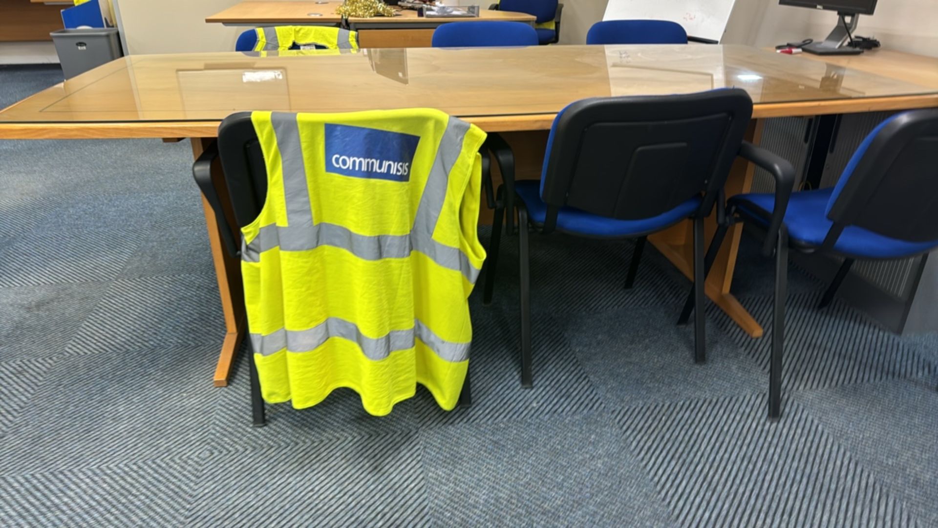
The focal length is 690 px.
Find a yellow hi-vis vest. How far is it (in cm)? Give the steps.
Position in the image: (365, 255)
Edge pixels: (365, 407), (379, 112)
Size in pixels = √((379 − 365)² + (407 − 112)²) = 295 px
Physical size ≈ 64.7 cm
Depth = focal length × physical size ÷ size in pixels = 690 × 64.7 ÷ 295 = 151.3 cm
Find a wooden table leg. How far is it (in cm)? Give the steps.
Position in the image: (223, 275)
Edge pixels: (210, 139), (227, 384)
Size in pixels = √((227 − 210)² + (384 − 139)²) = 246 px
Physical size ≈ 69.7 cm
Depth = focal length × physical size ÷ size in pixels = 690 × 69.7 ÷ 246 = 195.5 cm
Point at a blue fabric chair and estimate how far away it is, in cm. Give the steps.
Position in the image: (627, 180)
Edge pixels: (486, 261), (750, 115)
Size in pixels = √((750 − 486)² + (261 − 115)²) = 302 px
Physical size ≈ 70.2 cm
Depth = focal length × physical size ÷ size in pixels = 690 × 70.2 ÷ 302 = 160.4 cm
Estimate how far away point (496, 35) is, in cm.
284.0
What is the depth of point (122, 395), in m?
1.863
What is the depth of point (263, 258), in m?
1.474
